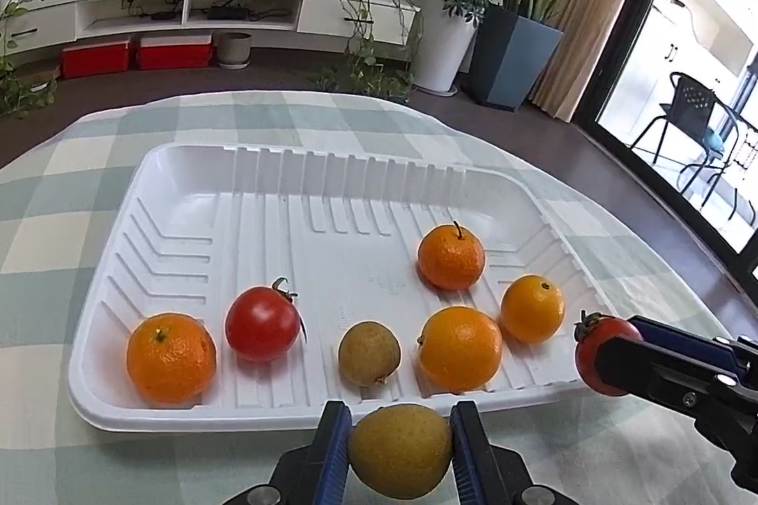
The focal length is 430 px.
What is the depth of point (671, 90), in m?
2.13
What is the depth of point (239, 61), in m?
1.66
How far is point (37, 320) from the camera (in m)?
0.17
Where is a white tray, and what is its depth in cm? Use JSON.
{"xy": [188, 193], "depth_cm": 26.8}
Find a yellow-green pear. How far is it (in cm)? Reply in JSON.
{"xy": [401, 450], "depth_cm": 10.6}
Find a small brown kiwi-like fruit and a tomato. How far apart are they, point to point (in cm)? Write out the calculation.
Small brown kiwi-like fruit: at (367, 352), depth ≈ 19.0 cm
Tomato: at (262, 321), depth ≈ 18.0 cm
Offset across the image ≈ 4.7 cm
Depth offset = 19.0 − 18.0 = 1.0 cm
Distance = √(offset across the image² + depth offset²) = √(4.7² + 1.0²) = 4.8 cm
